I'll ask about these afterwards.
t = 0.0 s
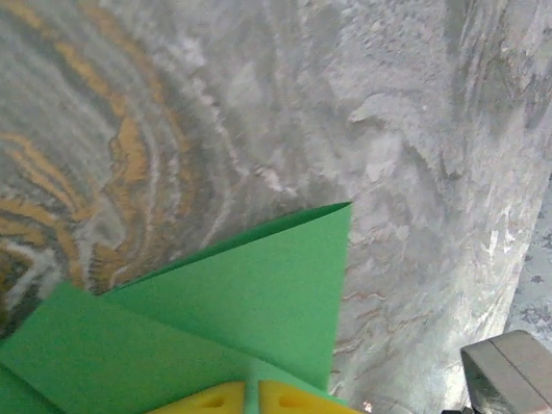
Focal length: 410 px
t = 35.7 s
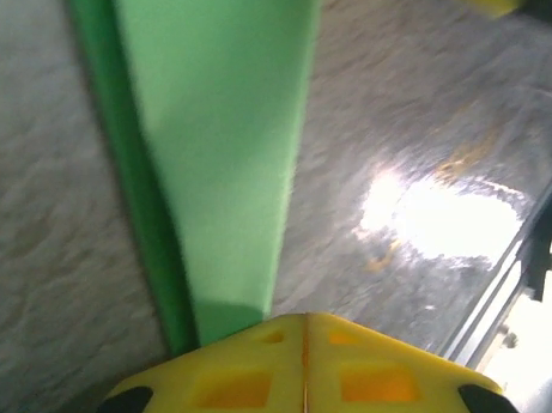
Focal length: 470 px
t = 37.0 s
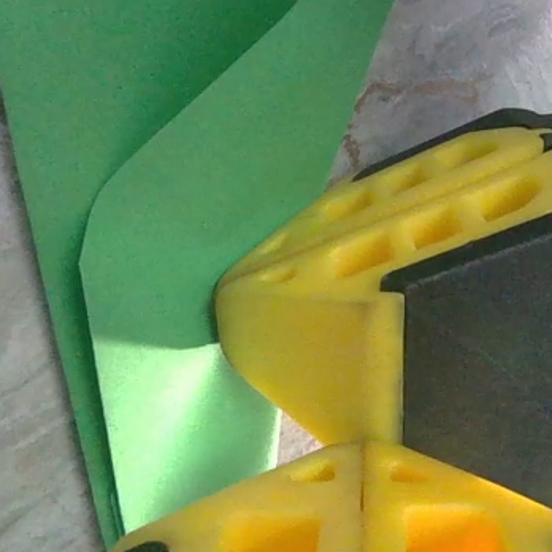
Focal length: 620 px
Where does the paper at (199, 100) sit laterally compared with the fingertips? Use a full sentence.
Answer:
For the fingers to line up with the paper at (199, 100), the hand should shift 2.6 cm left.
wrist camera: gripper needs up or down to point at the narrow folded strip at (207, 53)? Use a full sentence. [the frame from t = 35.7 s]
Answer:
The gripper, to aim squarely at the narrow folded strip at (207, 53), must move in the image up.
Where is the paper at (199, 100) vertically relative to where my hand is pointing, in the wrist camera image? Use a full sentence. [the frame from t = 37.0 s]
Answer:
To line the gripper up with the paper at (199, 100) in its own frame, it must move 4.9 cm up.
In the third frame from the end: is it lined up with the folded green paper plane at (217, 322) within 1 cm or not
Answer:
No
